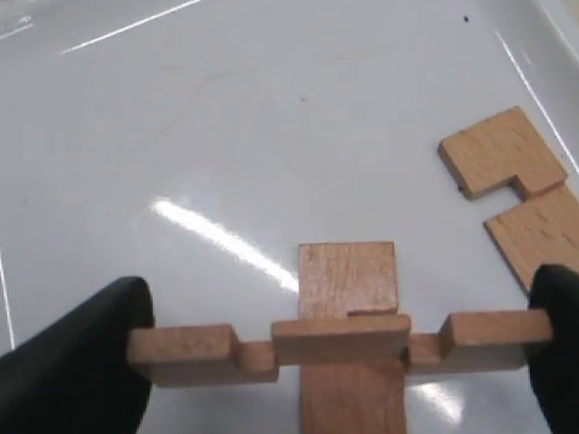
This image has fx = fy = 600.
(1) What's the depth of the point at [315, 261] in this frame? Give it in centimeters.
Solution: 16.0 centimeters
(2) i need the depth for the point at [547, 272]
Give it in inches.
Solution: 4.4 inches
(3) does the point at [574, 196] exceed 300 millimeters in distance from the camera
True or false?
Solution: false
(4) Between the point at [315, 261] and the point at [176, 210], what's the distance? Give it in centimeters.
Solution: 4.3 centimeters
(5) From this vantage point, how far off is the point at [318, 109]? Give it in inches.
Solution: 7.1 inches
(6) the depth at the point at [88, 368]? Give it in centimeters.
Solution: 9.6 centimeters
